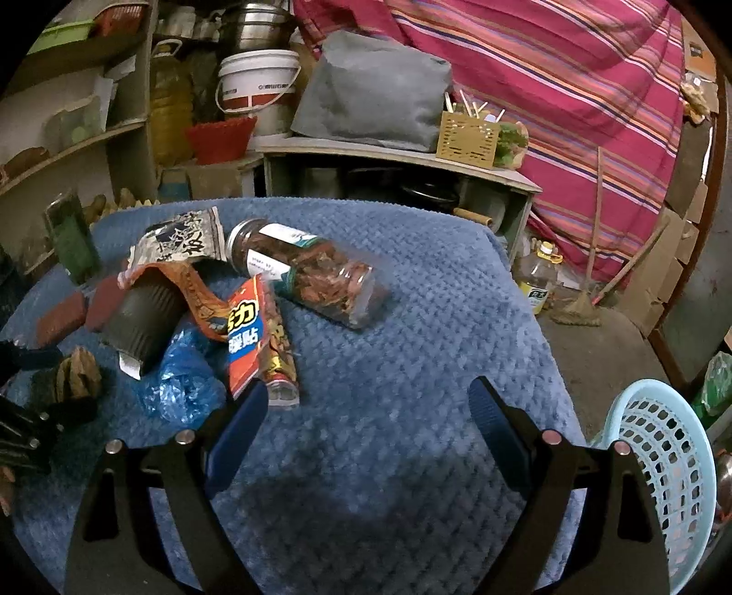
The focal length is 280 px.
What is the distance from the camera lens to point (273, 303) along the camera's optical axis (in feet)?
0.640

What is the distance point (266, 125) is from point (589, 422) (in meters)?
1.500

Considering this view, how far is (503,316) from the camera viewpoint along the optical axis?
233 mm

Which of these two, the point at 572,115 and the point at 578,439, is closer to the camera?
the point at 578,439

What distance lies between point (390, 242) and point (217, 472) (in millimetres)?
297

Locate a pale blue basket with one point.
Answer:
(663, 457)

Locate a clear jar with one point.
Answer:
(306, 273)

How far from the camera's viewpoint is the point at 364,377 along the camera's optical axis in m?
0.183

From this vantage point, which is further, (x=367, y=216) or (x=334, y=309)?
(x=367, y=216)

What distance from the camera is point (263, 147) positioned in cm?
68.1

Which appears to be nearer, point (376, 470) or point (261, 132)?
point (376, 470)

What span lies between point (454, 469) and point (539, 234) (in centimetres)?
123.1

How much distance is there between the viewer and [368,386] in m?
0.177

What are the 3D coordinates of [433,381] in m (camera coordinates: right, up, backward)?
(0.045, -0.054, -0.181)

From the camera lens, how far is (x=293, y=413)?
6.21 inches

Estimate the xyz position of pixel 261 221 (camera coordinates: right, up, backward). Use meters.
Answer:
(-0.101, 0.075, -0.247)

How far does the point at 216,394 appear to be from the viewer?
0.134 metres

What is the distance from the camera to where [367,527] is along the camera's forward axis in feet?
0.346

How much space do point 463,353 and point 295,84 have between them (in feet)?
3.396
